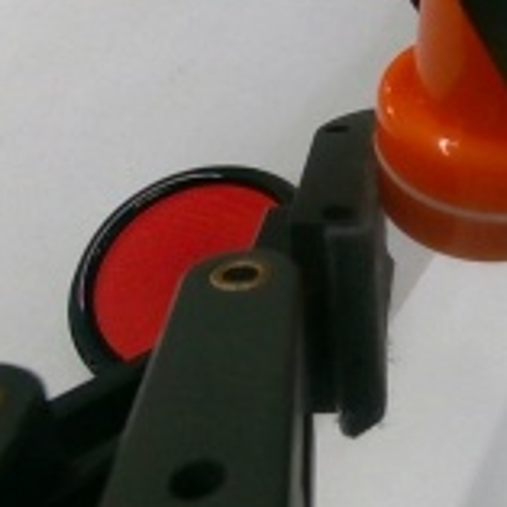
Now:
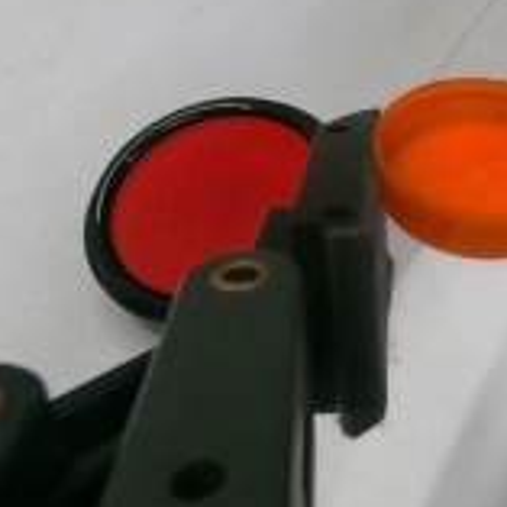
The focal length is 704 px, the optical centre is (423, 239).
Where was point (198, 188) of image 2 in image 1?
[176, 260]
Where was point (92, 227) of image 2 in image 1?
[75, 305]
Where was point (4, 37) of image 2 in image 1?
out of view
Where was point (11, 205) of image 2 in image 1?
[0, 276]
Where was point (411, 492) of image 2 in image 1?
out of view
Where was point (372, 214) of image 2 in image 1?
on the gripper
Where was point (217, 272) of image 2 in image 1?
on the gripper
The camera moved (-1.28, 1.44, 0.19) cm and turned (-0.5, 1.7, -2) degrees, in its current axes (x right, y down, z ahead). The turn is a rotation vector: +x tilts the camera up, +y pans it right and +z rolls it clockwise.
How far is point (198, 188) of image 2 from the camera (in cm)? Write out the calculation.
In image 1: (176, 260)
Lens distortion: small
With the camera's turn undone = (176, 260) rotated by (0.5, -1.7, 2) degrees = (152, 245)
Shift in y = 245 - 188 = 57 px
Pixels from centre = 245 - 239 = 6 px
Depth = (focal length * move down - pixels from centre * move ahead) / shift = (704 * 1.44 - 6 * 0.19) / 57 = (1013.76 - 1.14) / 57 = 1012.62 / 57 = 17.8 cm
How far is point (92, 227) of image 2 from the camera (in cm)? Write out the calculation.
In image 1: (75, 305)
Lens distortion: small
With the camera's turn undone = (75, 305) rotated by (0.5, -1.7, 2) degrees = (47, 287)
Shift in y = 287 - 227 = 60 px
Pixels from centre = 287 - 239 = 48 px
Depth = (focal length * move down - pixels from centre * move ahead) / shift = (704 * 1.44 - 48 * 0.19) / 60 = (1013.76 - 9.12) / 60 = 1004.64 / 60 = 16.7 cm
